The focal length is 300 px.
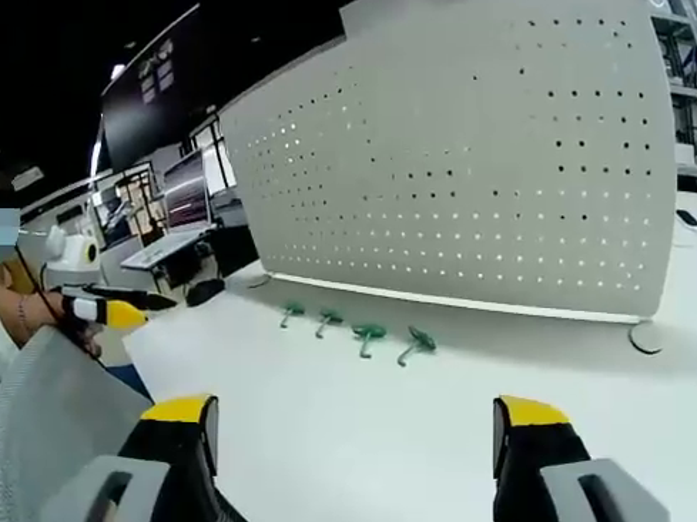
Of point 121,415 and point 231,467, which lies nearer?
point 231,467

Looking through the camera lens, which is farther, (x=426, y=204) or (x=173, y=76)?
(x=173, y=76)

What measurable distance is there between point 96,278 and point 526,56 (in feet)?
1.878

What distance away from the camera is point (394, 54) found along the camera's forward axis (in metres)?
0.292

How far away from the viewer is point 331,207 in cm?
45.9

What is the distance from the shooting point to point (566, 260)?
0.274 meters

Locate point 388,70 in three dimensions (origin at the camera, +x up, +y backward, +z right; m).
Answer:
(0.227, -0.306, 0.047)

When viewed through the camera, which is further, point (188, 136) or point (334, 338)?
point (188, 136)

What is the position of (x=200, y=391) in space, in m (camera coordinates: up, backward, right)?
(-0.168, -0.329, -0.191)

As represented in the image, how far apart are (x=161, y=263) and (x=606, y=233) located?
0.885 meters

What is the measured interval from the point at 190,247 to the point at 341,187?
0.540 meters

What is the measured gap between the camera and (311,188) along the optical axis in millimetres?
468

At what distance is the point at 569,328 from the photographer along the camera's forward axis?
277 mm

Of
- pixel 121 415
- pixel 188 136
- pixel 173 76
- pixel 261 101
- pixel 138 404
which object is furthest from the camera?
pixel 188 136

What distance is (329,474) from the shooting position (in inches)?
7.96

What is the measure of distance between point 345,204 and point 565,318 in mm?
342

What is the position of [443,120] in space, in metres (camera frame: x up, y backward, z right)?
(0.156, -0.298, 0.106)

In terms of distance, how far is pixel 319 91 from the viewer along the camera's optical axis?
377 mm

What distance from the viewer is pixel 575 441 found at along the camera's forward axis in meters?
0.061

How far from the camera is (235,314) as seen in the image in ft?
1.717

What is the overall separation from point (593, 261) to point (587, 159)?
0.113 metres

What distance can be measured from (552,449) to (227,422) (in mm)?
310

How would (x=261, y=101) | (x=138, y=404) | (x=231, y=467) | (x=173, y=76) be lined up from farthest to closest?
(x=173, y=76) > (x=261, y=101) > (x=138, y=404) > (x=231, y=467)
